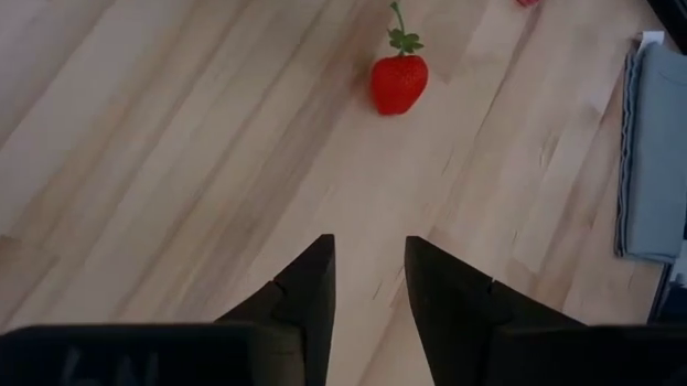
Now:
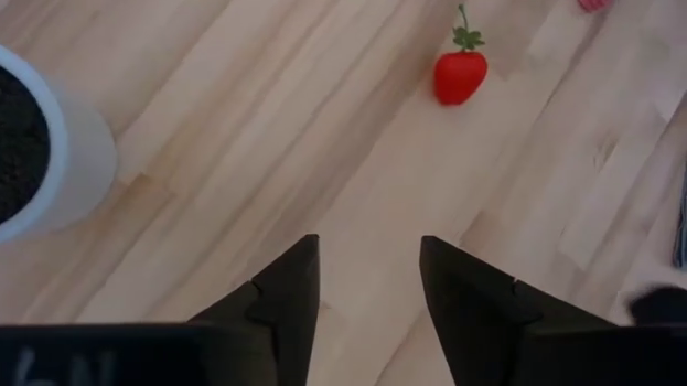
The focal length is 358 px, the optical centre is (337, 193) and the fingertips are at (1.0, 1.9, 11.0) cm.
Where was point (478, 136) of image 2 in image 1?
[424, 146]
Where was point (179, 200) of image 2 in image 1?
[65, 262]
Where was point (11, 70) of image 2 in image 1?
out of view
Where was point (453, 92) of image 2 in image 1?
[395, 100]
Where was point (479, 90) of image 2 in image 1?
[421, 97]
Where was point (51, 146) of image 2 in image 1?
out of view
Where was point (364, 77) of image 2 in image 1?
[291, 89]
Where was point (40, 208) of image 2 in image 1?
out of view
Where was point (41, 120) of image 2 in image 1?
out of view
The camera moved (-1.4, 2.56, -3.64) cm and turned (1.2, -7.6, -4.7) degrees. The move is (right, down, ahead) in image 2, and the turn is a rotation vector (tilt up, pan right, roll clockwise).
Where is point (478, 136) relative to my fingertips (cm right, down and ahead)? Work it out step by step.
In image 1: (424, 146)
Lens distortion: small
Corrected for the turn = (424, 146) rotated by (-1.2, 7.6, 4.7) degrees = (479, 161)
Shift in y = 161 - 136 = 25 px
Pixels from centre = 161 - 193 = -32 px
Depth = (focal length · move down - pixels from centre · move ahead) / shift = (358 · 2.56 - (-32) · (-3.64)) / 25 = (916.48 - 116.48) / 25 = 800 / 25 = 32.0 cm
Right of the camera = (x - centre x) · depth / focal length = (478 - 337) · 32.0 / 358 = 12.6 cm
Down from the camera = (y - centre y) · depth / focal length = (136 - 193) · 32.0 / 358 = -5.1 cm
Offset = (right, down, depth) - fingertips = (12.6, -5.1, 32.0) - (1.0, 1.9, 11.0) = (11.6, -7.0, 21.0) cm
Would closing now pinch that exact spot? no
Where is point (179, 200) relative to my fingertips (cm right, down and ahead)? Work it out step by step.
In image 1: (65, 262)
Lens distortion: small
Corrected for the turn = (65, 262) rotated by (-1.2, 7.6, 4.7) degrees = (128, 245)
Shift in x = 128 - 179 = -51 px
Pixels from centre = 128 - 337 = -209 px
Depth = (focal length · move right - pixels from centre · move ahead) / shift = (358 · (-1.4) - (-209) · (-3.64)) / (-51) = (-501.2 - 760.76) / (-51) = -1261.96 / (-51) = 24.7 cm
Right of the camera = (x - centre x) · depth / focal length = (179 - 337) · 24.7 / 358 = -10.9 cm
Down from the camera = (y - centre y) · depth / focal length = (200 - 193) · 24.7 / 358 = 0.5 cm
Offset = (right, down, depth) - fingertips = (-10.9, 0.5, 24.7) - (1.0, 1.9, 11.0) = (-11.9, -1.4, 13.7) cm
Would closing now pinch that exact spot? no
